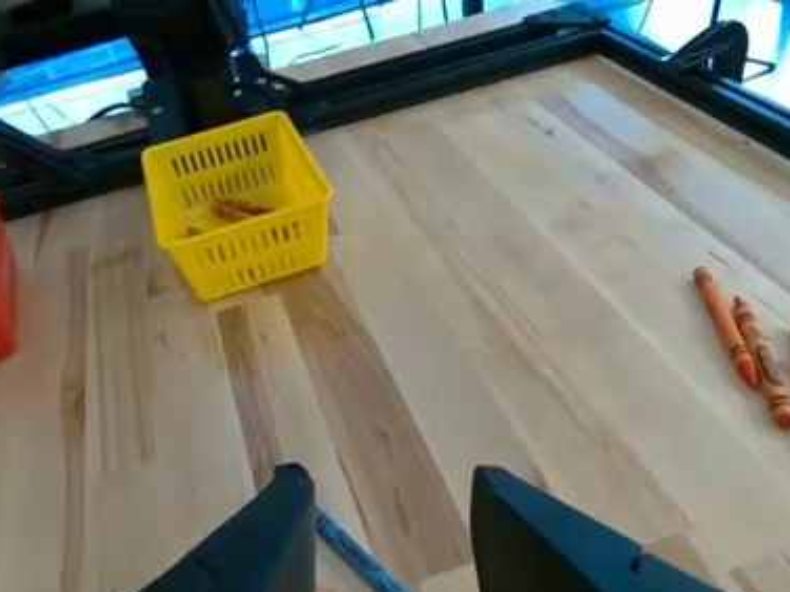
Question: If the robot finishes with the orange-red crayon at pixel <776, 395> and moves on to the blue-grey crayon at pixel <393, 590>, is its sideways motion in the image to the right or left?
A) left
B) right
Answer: A

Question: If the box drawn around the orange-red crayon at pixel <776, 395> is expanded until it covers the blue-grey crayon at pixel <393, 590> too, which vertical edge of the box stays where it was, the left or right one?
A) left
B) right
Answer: B

